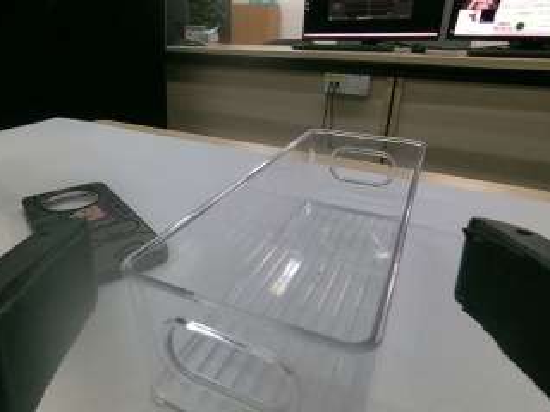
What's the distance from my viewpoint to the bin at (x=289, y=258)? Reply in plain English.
The estimated depth of the bin at (x=289, y=258) from the camera is 283 mm.

